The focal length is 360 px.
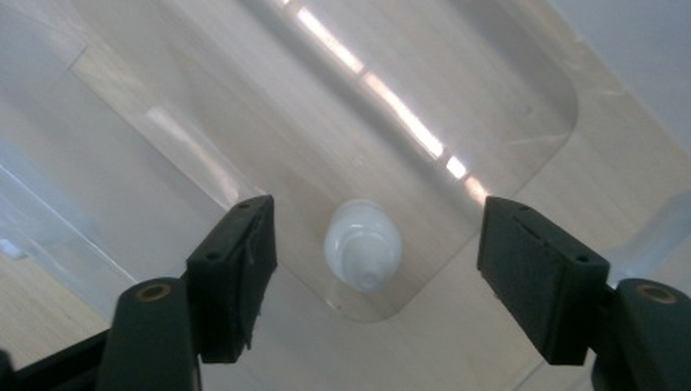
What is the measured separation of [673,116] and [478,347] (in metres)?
0.17

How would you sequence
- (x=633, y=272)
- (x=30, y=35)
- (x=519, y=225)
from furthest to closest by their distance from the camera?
(x=633, y=272) > (x=30, y=35) > (x=519, y=225)

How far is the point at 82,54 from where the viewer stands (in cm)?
18.0

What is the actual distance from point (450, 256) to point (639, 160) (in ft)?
0.38

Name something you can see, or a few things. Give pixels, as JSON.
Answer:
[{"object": "small white bottle", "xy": [364, 245]}]

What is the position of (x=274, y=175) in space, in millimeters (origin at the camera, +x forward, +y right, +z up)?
(189, -37, 11)

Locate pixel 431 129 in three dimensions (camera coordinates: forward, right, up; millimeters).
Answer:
(189, 46, 35)

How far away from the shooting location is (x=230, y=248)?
7.2 centimetres

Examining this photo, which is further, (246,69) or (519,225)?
(246,69)

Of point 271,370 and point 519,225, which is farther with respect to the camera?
point 271,370

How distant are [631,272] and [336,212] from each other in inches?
6.79

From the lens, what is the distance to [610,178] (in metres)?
0.19

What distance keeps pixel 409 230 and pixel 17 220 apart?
0.693ft

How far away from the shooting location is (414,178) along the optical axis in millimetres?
191

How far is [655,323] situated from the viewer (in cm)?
5.7

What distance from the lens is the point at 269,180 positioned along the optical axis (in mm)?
189

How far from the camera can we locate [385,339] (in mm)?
201

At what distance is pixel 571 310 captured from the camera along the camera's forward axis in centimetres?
7.1
